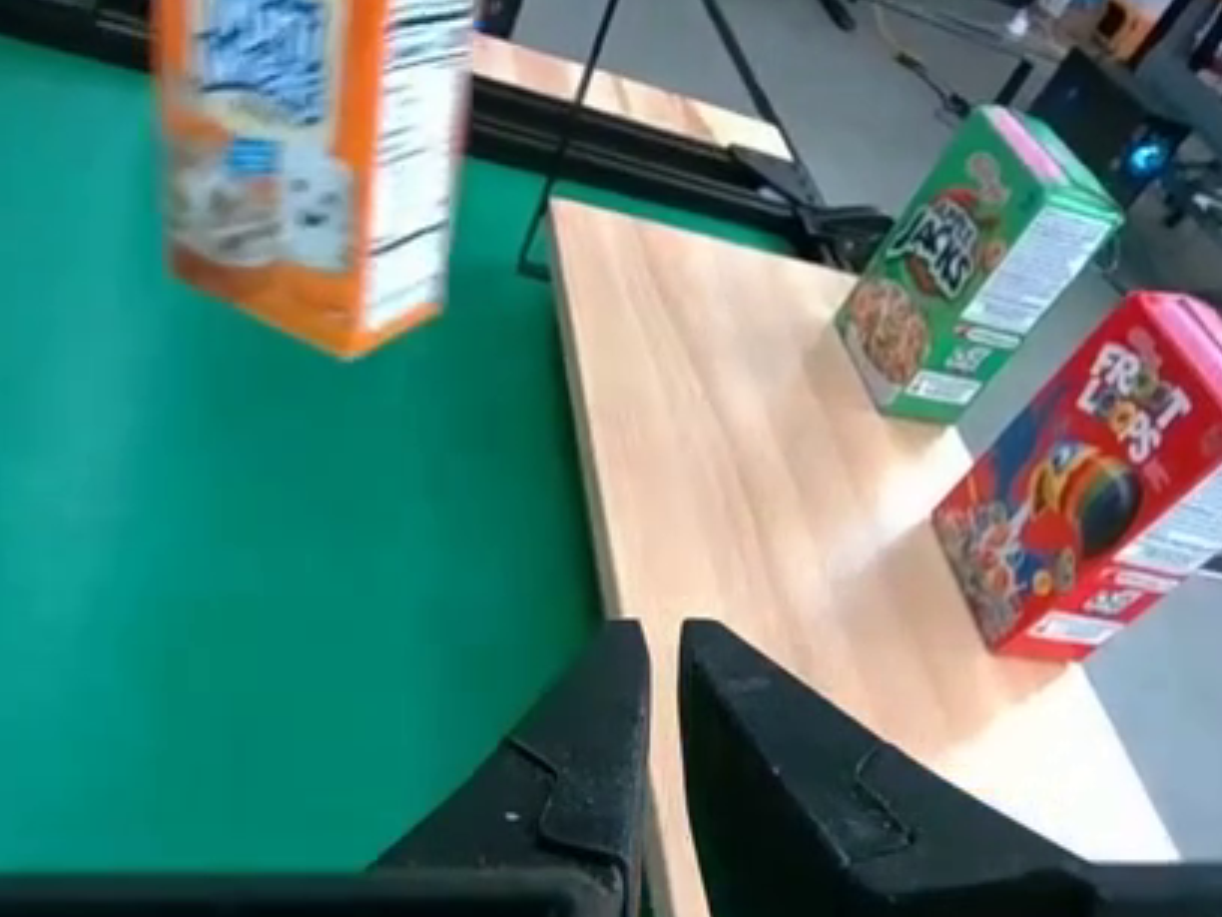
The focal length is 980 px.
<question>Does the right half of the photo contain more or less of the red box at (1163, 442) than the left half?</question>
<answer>more</answer>
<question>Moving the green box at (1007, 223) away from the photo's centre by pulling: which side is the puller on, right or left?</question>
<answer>right</answer>
